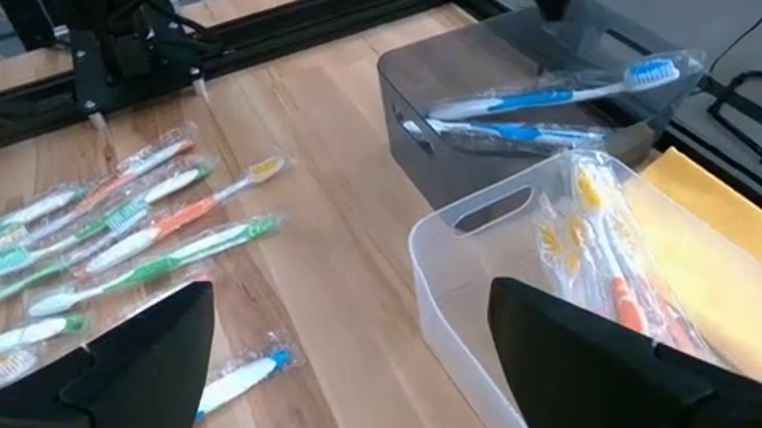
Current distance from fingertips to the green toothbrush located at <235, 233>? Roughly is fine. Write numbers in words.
Two hundred ninety millimetres
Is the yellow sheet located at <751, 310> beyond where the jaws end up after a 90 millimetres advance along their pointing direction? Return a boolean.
True
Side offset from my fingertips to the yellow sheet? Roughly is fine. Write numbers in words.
Right two hundred fifty-two millimetres
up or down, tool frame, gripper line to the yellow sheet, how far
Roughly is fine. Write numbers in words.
Down one hundred nine millimetres
